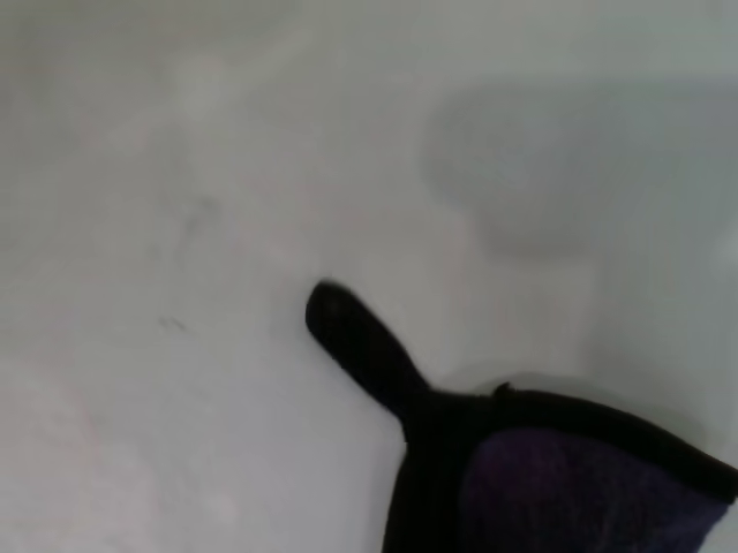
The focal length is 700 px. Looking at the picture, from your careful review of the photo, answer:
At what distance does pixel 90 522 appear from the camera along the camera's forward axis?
18.9 centimetres

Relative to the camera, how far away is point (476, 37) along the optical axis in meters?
0.200

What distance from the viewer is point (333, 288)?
0.642 feet

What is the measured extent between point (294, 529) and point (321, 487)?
1.3 cm

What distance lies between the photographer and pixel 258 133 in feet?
0.626

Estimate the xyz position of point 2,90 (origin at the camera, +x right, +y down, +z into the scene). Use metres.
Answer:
(-0.097, -0.049, 0.183)

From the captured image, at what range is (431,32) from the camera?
0.649ft

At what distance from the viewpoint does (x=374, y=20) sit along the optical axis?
0.195m

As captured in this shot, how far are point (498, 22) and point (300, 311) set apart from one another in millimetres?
100

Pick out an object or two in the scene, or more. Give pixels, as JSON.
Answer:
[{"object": "rag", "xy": [552, 484]}]

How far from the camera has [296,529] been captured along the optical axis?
19.6 centimetres

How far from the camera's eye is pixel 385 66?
0.196 metres

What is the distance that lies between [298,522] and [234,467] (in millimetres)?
24

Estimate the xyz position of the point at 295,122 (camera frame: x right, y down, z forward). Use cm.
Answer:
(-2.2, -4.3, 19.2)
